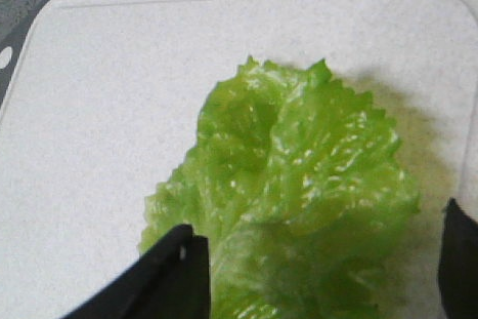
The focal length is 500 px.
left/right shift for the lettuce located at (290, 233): 0.9cm to the left
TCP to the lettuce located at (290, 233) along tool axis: 2.7cm
